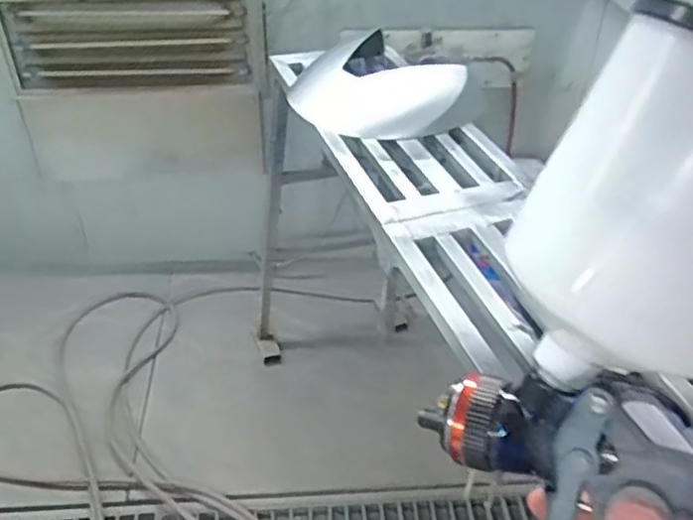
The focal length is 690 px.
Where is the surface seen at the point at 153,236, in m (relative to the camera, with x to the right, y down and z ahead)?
(-0.596, -0.072, 2.136)

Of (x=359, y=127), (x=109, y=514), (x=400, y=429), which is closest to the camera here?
(x=359, y=127)

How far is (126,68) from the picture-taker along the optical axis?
1782 millimetres

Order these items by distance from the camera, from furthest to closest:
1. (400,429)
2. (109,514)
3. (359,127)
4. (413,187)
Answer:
(400,429), (109,514), (359,127), (413,187)

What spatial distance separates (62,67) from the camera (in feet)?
5.59

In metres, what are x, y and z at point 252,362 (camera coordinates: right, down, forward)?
(-0.279, 0.306, 2.058)

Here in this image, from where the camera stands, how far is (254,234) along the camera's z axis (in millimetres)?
2242

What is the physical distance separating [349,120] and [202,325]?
0.97m

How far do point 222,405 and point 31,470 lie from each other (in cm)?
54.4

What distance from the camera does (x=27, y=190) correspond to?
188.6 cm

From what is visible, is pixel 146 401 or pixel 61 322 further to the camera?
pixel 61 322

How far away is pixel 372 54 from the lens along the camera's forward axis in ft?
4.94

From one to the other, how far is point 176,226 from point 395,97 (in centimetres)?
105.4

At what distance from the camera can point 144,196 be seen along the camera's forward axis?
6.763ft

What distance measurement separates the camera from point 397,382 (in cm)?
201.6

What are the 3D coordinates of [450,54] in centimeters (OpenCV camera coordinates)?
(27.9, -55.4, 186.0)

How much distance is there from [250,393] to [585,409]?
6.120ft

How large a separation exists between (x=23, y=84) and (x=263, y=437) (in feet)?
3.74

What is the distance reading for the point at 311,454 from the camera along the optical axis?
6.615 ft

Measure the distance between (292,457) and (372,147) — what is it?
43.86 inches

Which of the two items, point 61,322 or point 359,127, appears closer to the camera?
point 359,127

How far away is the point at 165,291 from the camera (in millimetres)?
2218

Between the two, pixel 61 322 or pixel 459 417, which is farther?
pixel 61 322
